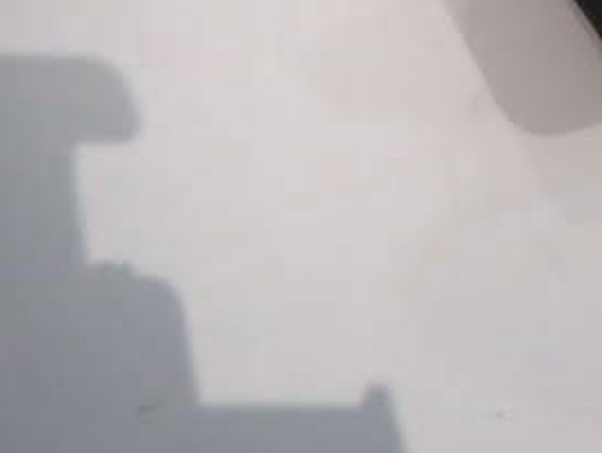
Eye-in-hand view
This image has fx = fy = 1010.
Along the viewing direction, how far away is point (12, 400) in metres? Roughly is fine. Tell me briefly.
Close to 0.28 m.

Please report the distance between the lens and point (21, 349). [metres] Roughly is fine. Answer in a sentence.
The camera is 0.29 m from point (21, 349).

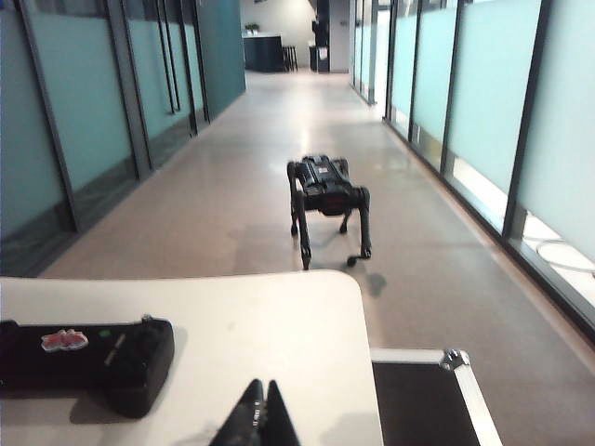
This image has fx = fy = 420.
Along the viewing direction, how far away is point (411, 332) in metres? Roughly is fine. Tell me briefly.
Close to 1.57 m.

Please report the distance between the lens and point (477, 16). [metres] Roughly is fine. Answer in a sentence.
The camera is 2.42 m from point (477, 16).

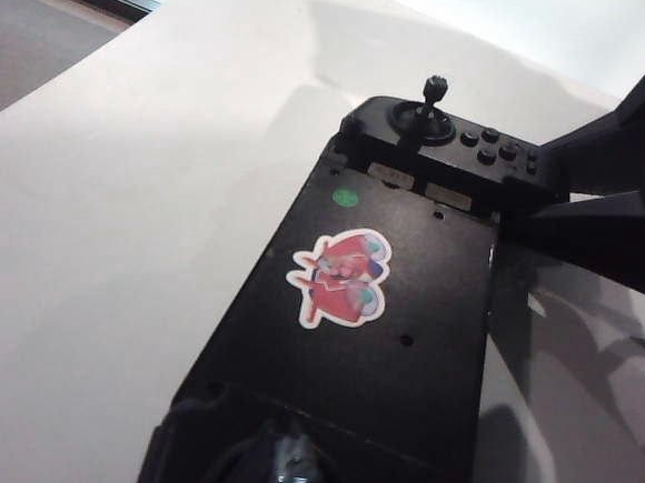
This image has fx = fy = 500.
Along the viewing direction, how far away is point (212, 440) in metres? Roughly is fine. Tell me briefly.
Close to 0.11 m.

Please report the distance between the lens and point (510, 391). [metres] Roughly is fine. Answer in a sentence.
The camera is 0.19 m from point (510, 391).

